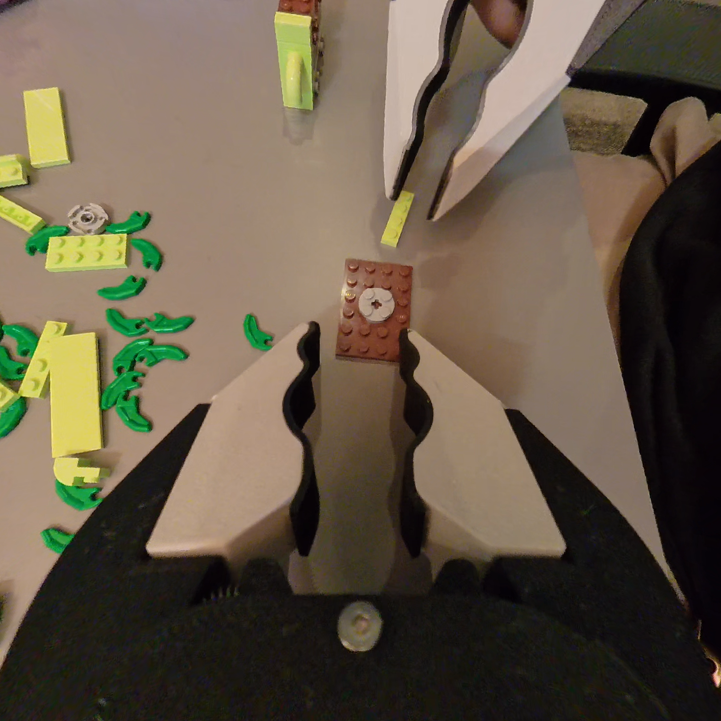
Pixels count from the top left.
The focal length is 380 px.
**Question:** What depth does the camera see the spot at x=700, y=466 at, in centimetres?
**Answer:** Approx. 15.6 centimeters.

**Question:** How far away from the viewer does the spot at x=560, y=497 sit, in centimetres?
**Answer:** Approx. 7.1 centimeters.

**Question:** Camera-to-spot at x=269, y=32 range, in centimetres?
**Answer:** Approx. 23.0 centimeters.

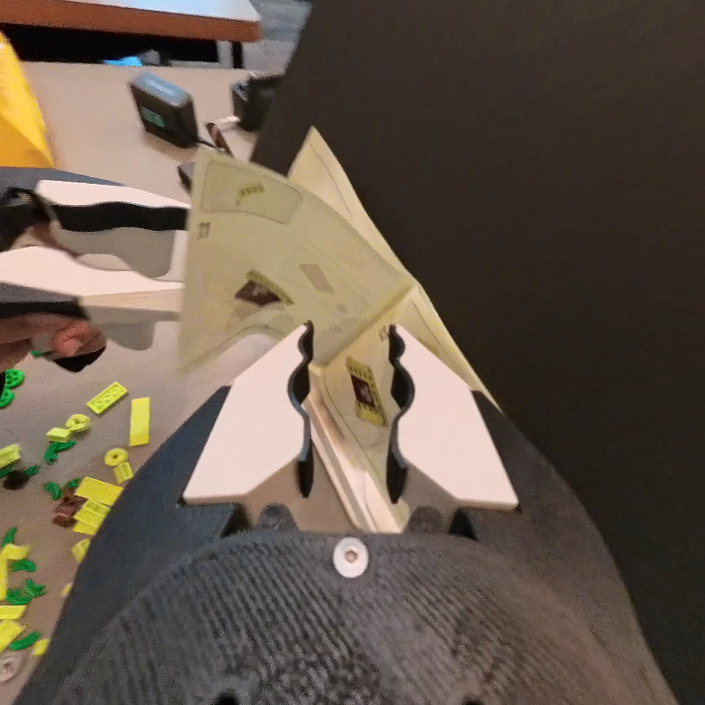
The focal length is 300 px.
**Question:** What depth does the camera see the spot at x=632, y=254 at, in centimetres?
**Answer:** Approx. 10.5 centimeters.

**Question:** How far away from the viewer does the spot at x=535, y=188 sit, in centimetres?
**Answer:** Approx. 11.7 centimeters.

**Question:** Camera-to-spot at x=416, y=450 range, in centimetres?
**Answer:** Approx. 7.3 centimeters.

